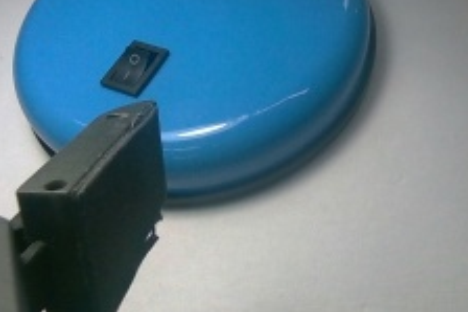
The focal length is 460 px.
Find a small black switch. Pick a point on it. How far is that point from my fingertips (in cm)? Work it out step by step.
Where the fingertips would meet: pixel (331, 158), depth ~ 11.2 cm
Small black switch: pixel (134, 68), depth ~ 15.4 cm
Ahead = object depth - fingertip depth = 15.4 - 11.2 = 4.2 cm
Right of the fingertips ~ -6.4 cm
Down from the fingertips ~ -2.8 cm
Total distance = sqrt(ahead**2 + right**2 + down**2) = sqrt(4.2**2 + (-6.4)**2 + (-2.8)**2) = 8.2 cm
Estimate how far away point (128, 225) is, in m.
0.080
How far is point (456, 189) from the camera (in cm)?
15.0
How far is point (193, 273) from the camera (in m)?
0.142
